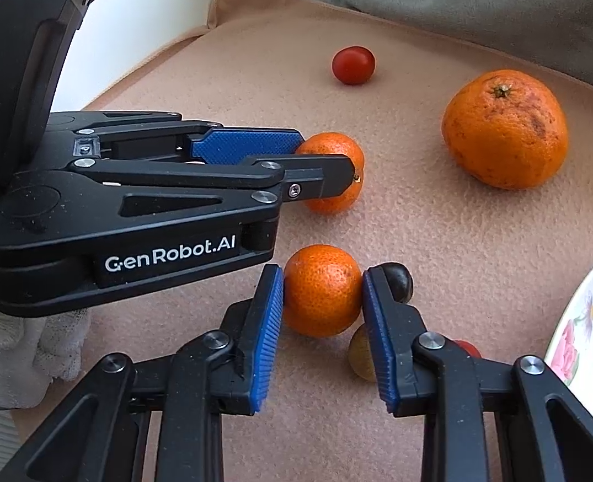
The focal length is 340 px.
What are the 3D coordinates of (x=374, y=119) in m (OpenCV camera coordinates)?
(0.053, -0.081, 0.215)

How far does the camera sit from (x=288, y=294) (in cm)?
12.6

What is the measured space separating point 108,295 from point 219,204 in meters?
0.04

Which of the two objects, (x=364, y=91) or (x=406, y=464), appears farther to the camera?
(x=364, y=91)

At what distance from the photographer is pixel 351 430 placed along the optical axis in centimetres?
12.2

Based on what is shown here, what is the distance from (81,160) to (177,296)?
0.324 feet

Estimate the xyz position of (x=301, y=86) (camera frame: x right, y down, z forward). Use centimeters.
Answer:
(0.3, -12.2, 24.9)

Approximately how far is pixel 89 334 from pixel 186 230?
0.14m

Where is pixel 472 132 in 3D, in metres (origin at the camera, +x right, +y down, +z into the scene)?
(0.087, -0.051, 0.146)

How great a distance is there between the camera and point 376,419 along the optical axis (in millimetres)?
122

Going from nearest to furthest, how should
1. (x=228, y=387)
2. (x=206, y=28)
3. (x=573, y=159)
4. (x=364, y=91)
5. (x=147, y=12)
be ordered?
(x=228, y=387)
(x=573, y=159)
(x=364, y=91)
(x=147, y=12)
(x=206, y=28)

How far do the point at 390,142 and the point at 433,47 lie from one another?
12.7cm

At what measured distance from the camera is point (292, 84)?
252 millimetres

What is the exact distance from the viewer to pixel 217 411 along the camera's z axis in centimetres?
6.8

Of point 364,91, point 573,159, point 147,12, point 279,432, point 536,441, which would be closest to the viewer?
point 536,441

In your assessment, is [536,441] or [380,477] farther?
[380,477]

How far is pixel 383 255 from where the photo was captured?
0.537 ft

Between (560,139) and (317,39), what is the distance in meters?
0.24

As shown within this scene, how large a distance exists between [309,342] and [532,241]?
12.3 cm

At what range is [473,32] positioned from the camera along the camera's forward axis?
20.9 cm

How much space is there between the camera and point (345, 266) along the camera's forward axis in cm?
12.4

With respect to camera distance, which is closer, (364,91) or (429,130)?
(429,130)

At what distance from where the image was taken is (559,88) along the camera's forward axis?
0.18m
